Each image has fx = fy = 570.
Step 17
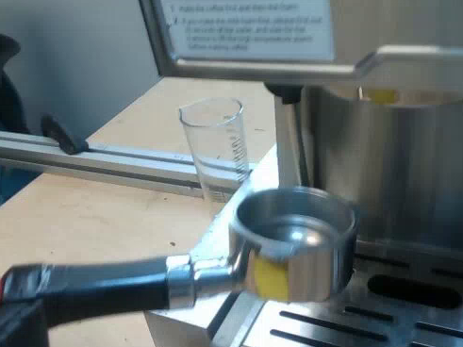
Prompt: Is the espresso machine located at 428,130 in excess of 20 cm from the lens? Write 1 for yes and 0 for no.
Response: 1

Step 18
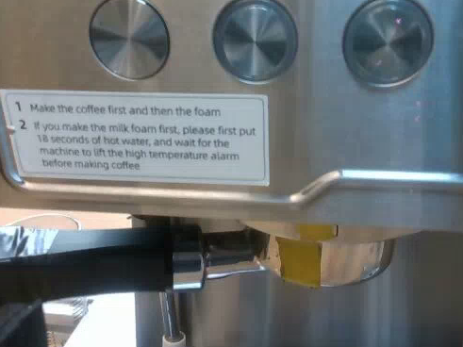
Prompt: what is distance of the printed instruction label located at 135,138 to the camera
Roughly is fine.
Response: 16 cm

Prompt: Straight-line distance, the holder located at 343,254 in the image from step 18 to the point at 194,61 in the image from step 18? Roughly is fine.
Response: 10 cm

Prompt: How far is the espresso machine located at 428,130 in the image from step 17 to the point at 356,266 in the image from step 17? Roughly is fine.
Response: 10 cm

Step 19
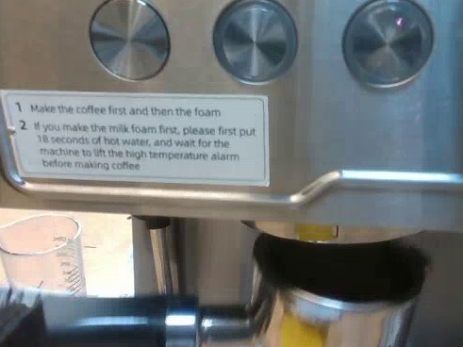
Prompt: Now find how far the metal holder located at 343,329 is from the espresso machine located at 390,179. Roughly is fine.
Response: 7 cm

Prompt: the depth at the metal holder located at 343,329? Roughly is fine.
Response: 20 cm

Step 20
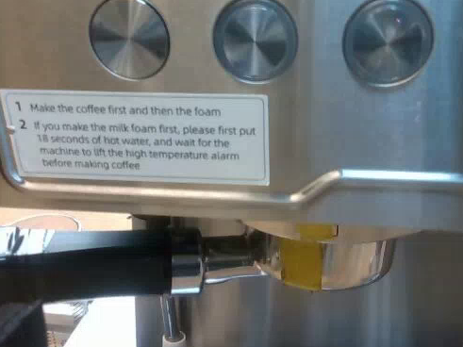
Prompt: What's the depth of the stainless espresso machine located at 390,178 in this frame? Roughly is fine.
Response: 15 cm

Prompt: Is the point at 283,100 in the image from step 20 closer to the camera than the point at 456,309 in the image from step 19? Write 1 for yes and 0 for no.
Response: 1

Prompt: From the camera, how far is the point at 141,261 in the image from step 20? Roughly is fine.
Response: 21 cm

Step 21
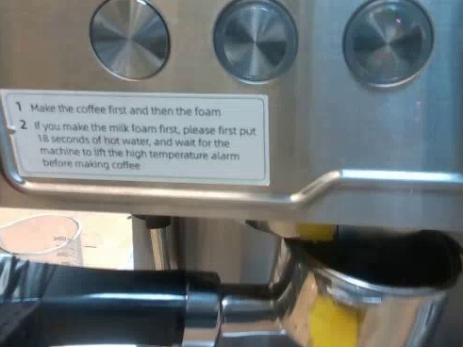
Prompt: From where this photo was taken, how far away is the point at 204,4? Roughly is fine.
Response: 14 cm

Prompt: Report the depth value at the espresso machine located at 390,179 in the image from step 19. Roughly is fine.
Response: 15 cm

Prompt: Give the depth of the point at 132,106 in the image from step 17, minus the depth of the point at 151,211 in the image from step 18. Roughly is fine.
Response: 62 cm

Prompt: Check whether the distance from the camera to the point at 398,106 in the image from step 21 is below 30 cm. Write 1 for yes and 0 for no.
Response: 1

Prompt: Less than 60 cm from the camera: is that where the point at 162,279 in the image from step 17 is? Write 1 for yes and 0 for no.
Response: 1

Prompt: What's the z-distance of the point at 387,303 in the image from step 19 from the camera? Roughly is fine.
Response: 19 cm

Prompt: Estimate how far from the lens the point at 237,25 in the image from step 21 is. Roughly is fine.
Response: 14 cm

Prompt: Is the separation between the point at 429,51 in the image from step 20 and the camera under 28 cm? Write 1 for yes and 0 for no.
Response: 1

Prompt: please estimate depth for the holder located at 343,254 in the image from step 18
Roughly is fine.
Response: 20 cm

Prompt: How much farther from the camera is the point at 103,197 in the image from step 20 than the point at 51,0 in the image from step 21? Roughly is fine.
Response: 2 cm

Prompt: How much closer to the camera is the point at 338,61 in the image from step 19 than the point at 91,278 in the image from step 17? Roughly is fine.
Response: 13 cm

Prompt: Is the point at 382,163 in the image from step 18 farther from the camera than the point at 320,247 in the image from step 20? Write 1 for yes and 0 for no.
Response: 0

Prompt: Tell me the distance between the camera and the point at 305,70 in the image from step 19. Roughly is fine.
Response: 14 cm

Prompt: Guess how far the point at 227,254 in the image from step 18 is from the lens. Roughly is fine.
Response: 23 cm

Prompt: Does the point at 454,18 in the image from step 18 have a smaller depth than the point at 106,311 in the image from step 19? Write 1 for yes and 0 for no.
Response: 1

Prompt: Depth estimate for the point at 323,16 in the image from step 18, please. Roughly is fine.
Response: 13 cm

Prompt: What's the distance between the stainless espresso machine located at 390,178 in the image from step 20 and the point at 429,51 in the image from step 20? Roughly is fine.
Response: 3 cm

